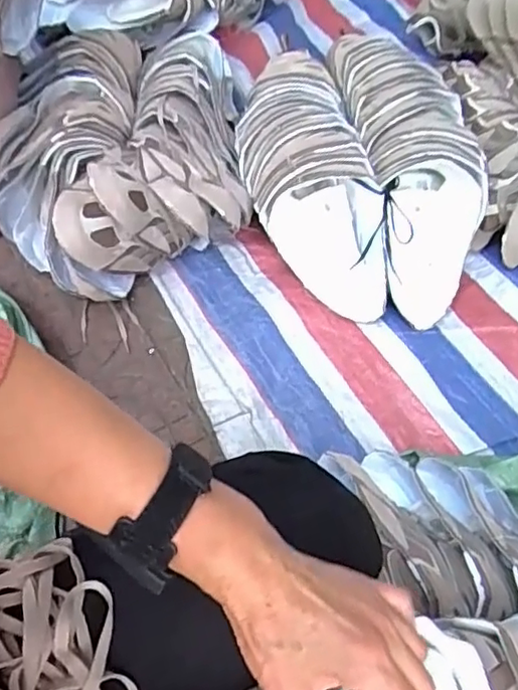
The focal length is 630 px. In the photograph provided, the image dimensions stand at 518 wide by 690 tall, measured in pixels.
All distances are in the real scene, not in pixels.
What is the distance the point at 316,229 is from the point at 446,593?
520mm

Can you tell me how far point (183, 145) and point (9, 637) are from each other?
725mm

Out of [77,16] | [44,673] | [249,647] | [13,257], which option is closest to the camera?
[249,647]

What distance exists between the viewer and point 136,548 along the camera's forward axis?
12.89 inches

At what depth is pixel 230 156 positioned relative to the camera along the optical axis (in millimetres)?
991

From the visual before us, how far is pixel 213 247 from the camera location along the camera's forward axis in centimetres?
101.2

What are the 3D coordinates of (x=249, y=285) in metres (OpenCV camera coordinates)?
(-0.014, -0.095, 0.989)

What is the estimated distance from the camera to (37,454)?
31.0cm

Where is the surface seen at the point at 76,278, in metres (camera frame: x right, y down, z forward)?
(-0.259, -0.095, 0.897)

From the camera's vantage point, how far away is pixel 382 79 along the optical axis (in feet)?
3.03

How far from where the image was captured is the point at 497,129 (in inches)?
36.18

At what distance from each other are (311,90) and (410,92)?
0.15 metres

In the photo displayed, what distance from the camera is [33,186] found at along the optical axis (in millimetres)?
941

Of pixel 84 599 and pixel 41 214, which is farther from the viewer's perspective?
pixel 41 214

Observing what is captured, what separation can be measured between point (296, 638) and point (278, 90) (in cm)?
82.9

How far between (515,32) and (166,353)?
723 millimetres

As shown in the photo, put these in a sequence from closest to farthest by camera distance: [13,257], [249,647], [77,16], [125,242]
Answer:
1. [249,647]
2. [125,242]
3. [13,257]
4. [77,16]

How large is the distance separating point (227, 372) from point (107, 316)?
0.20m

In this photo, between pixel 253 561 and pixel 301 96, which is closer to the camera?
pixel 253 561

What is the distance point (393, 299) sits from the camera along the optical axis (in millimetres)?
912

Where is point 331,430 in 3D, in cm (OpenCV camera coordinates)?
(10.2, 12.1, 87.7)

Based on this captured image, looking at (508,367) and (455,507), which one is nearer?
(455,507)

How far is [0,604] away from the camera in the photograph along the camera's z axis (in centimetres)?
40.1
